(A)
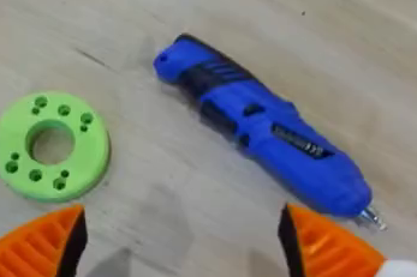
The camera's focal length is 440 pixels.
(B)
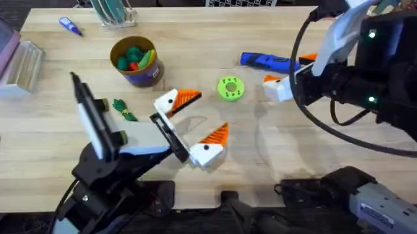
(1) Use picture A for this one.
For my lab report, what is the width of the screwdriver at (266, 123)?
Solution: 0.051 m
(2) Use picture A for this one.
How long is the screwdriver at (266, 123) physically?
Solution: 0.235 m
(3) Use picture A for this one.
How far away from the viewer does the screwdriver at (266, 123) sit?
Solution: 0.342 m
